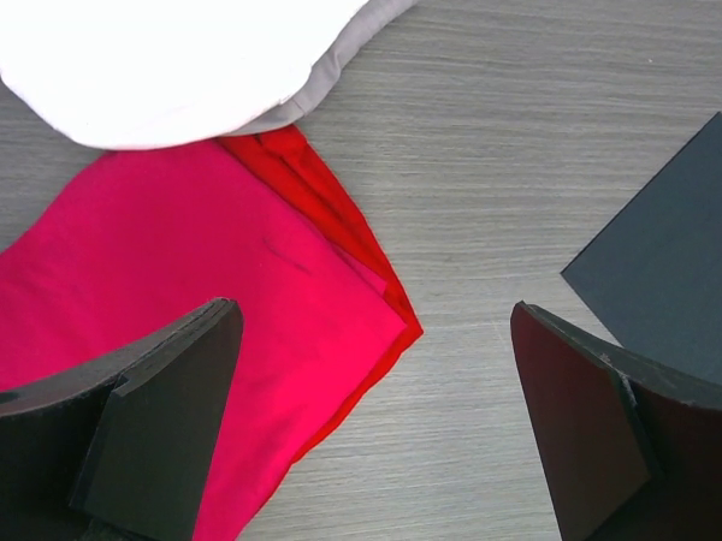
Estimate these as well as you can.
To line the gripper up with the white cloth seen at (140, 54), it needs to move 5.8 inches to the left.
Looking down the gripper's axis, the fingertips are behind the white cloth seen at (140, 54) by 7.8 inches.
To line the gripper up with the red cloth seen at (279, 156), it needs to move 2.6 inches to the left.
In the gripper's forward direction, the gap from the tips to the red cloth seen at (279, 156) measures 6.7 inches.
